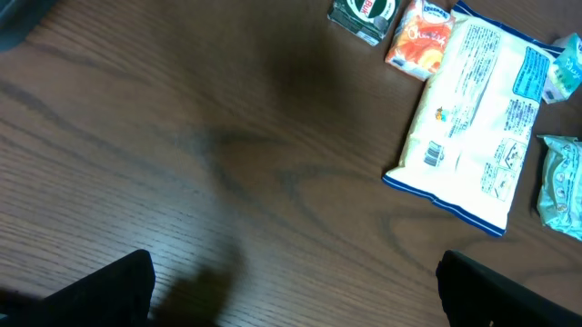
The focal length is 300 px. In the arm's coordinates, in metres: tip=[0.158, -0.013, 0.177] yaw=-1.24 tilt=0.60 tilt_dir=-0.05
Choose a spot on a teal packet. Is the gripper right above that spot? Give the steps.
Teal packet: pixel (560, 193)
Where the gripper would land: (241, 218)
Offset right in the picture ≈ 0.374 m
Offset up in the picture ≈ 0.027 m
Picture right, in the arm's axes = (cos(yaw), sin(yaw)) = (cos(-1.24), sin(-1.24)) = (0.325, -0.946)
Picture up, in the arm's axes = (-sin(yaw), cos(yaw)) = (0.946, 0.325)
Move = offset right × picture right + offset up × picture up = 0.374 × (0.325, -0.946) + 0.027 × (0.946, 0.325) = (0.147, -0.345) m
Goal = tip + move = (0.158, -0.013) + (0.147, -0.345) = (0.305, -0.358) m
Length of the move = √(0.147² + (-0.345)²) = 0.375 m
Lined up (within 0.02 m)? 0.375 ≥ 0.02, so no
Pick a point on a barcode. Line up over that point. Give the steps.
Barcode: pixel (433, 154)
Where the gripper would land: (241, 218)
Offset right in the picture ≈ 0.186 m
Offset up in the picture ≈ 0.063 m
Picture right, in the arm's axes = (cos(yaw), sin(yaw)) = (cos(-1.24), sin(-1.24)) = (0.325, -0.946)
Picture up, in the arm's axes = (-sin(yaw), cos(yaw)) = (0.946, 0.325)
Move = offset right × picture right + offset up × picture up = 0.186 × (0.325, -0.946) + 0.063 × (0.946, 0.325) = (0.120, -0.155) m
Goal = tip + move = (0.158, -0.013) + (0.120, -0.155) = (0.278, -0.168) m
Length of the move = √(0.120² + (-0.155)²) = 0.196 m
Lined up before moving (within 0.02 m)? 0.196 ≥ 0.02, so no
